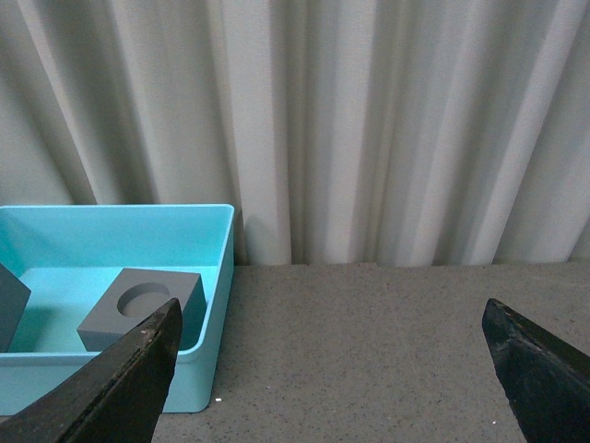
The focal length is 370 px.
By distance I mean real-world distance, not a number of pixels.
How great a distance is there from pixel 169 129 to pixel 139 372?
0.422 meters

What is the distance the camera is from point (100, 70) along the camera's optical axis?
1.438ft

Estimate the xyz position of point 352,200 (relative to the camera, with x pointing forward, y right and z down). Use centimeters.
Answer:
(50.6, 7.8, -3.5)

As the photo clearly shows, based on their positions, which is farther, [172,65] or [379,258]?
[379,258]

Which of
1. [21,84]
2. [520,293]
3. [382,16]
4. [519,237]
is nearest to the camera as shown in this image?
[382,16]

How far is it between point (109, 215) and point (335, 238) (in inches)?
12.56

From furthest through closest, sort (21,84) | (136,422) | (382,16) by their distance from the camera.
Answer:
1. (21,84)
2. (382,16)
3. (136,422)

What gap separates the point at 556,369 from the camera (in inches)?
2.94

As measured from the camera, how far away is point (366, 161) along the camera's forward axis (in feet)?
1.585

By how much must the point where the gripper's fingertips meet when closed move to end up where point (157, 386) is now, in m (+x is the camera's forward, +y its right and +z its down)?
(-0.016, -0.040, 0.015)

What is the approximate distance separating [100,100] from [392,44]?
36.0 centimetres

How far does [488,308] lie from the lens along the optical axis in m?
0.099

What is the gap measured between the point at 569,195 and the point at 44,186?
2.347 feet

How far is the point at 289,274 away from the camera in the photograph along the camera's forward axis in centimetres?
53.8

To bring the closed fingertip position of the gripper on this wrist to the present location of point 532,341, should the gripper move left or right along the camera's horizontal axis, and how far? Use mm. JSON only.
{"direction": "right", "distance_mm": 45}

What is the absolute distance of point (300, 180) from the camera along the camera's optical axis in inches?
20.59

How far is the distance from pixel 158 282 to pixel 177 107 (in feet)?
0.688

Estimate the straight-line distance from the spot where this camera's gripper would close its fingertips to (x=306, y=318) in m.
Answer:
0.374

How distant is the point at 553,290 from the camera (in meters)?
0.512

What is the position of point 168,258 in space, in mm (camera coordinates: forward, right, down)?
(536, -186, 48)

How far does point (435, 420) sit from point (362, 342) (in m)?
0.109

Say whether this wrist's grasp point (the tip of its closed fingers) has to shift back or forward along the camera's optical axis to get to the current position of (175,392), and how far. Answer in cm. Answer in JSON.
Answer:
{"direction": "forward", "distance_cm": 22.6}

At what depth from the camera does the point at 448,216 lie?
21.34 inches

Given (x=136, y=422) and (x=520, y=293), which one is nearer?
(x=136, y=422)

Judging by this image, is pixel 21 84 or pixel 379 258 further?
pixel 379 258

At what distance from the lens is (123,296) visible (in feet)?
1.237

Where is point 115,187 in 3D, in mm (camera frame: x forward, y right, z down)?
(496, -244, -52)
